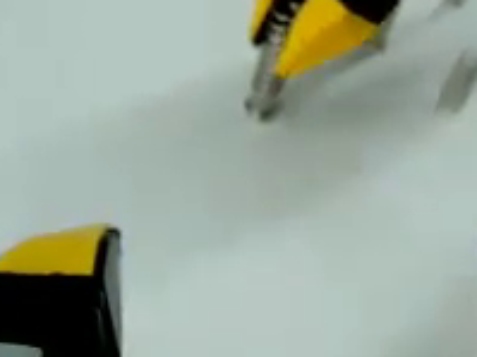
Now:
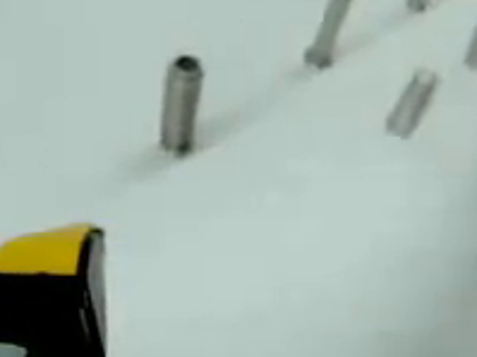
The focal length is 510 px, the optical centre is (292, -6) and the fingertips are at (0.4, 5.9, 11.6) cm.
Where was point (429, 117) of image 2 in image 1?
[472, 100]
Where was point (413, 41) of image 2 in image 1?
[450, 33]
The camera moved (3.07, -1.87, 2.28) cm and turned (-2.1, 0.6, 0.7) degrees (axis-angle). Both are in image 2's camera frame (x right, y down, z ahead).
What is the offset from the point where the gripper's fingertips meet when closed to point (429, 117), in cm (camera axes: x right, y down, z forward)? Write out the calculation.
In image 1: (472, 100)
Lens distortion: significant, but it mostly cancels in the depth
With the camera's turn undone = (472, 100) rotated by (2.1, -0.6, -0.7) degrees = (466, 78)
Parallax in y = 78 - 117 = -39 px
Pixels from centre = 78 - (-6) = 84 px
Depth = (focal length * move down - pixels from centre * move ahead) / parallax = (510 * (-1.87) - 84 * 2.28) / (-39) = (-953.7 - 191.52) / (-39) = -1145.22 / (-39) = 29.4 cm
Right of the camera: about 8.3 cm
Down from the camera: about 7.4 cm
From the fingertips = (right, down, depth) - fingertips = (8.3, 7.4, 29.4) - (0.4, 5.9, 11.6) = (7.9, 1.5, 17.8) cm
Between the fingers? no
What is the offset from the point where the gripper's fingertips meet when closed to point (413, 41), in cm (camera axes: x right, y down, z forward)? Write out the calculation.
In image 1: (450, 33)
Lens distortion: too large to triangulate
Estimated depth: about 34.6 cm
Right of the camera: about 8.4 cm
Down from the camera: about 3.3 cm
From the fingertips = (right, down, depth) - fingertips = (8.4, 3.3, 34.6) - (0.4, 5.9, 11.6) = (8.0, -2.6, 23.0) cm
Between the fingers? no
